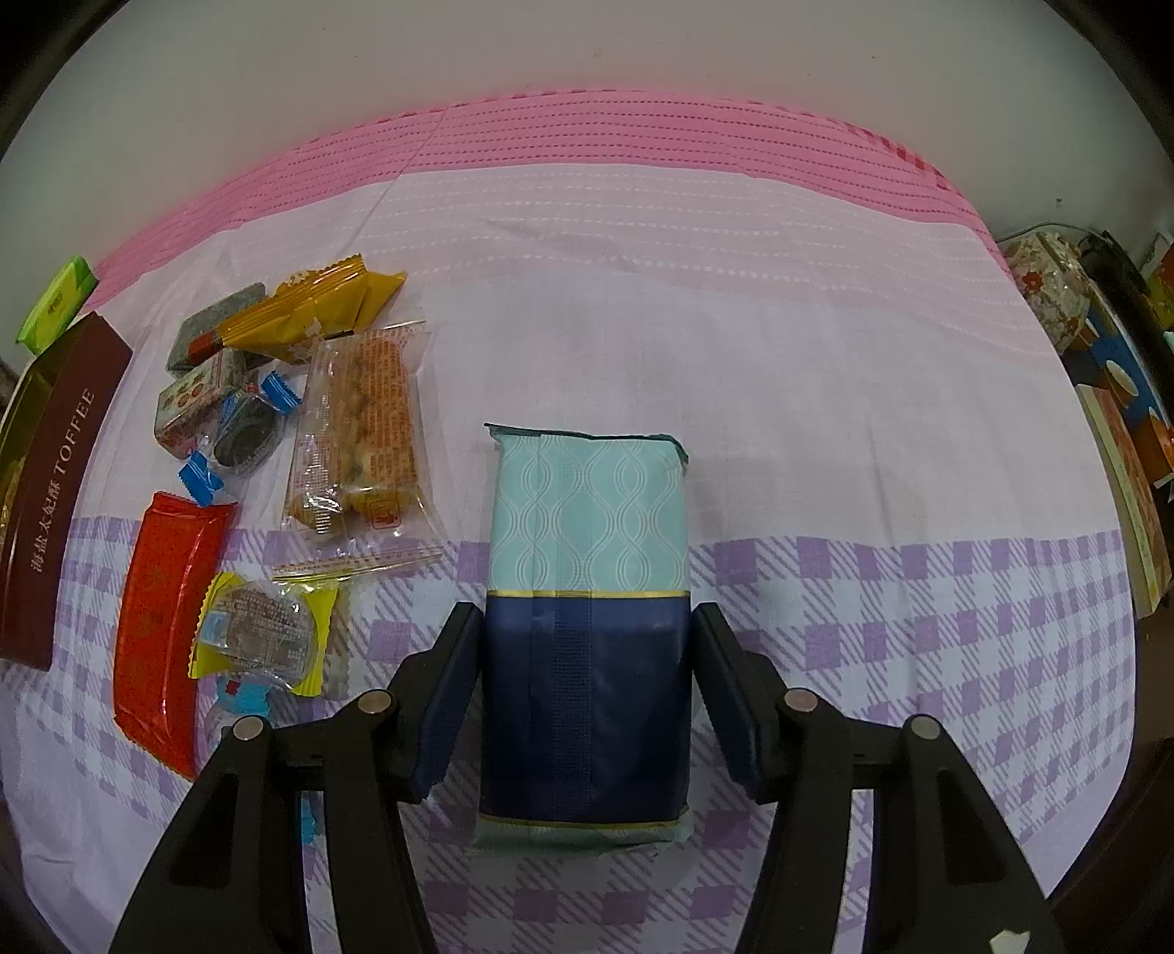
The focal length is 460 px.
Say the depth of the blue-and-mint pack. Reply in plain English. The camera sees the blue-and-mint pack at a depth of 10.4 cm.
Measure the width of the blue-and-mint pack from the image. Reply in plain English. In reality, the blue-and-mint pack is 5.0 cm wide.
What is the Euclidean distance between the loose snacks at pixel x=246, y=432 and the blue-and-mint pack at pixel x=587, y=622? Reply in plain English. As the crow flies, the loose snacks to the blue-and-mint pack is 14.5 cm.
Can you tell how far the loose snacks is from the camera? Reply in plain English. From where the picture was taken, the loose snacks are about 13.8 cm away.
